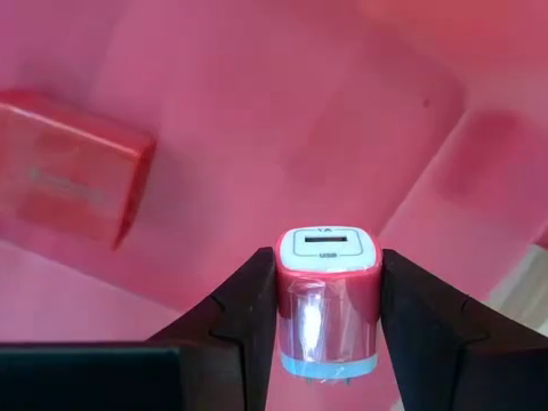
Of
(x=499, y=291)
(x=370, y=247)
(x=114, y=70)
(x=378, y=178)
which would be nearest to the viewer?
(x=370, y=247)

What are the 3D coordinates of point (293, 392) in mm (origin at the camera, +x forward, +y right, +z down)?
(217, 12, 111)

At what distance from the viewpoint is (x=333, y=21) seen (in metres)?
0.147

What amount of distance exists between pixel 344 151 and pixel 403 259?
8.0 cm

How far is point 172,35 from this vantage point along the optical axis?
14.8 centimetres

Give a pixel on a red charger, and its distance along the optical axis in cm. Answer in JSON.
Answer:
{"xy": [53, 168], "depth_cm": 13.6}

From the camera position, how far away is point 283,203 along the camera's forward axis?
175mm

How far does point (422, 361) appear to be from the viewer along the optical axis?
0.072 m

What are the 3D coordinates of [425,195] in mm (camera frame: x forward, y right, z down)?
(176, 74, -5)

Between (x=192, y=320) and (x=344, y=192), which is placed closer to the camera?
(x=192, y=320)

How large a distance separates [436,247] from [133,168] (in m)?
0.148

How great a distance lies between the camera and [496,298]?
199mm

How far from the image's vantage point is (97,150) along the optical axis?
135mm

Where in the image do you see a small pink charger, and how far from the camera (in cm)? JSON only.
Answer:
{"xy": [328, 303], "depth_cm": 9.3}

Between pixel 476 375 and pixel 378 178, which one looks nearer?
pixel 476 375

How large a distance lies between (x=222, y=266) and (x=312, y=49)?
0.356 feet

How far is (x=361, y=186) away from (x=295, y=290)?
0.301 feet

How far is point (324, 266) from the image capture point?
3.67 inches

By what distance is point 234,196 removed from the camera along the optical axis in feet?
0.566
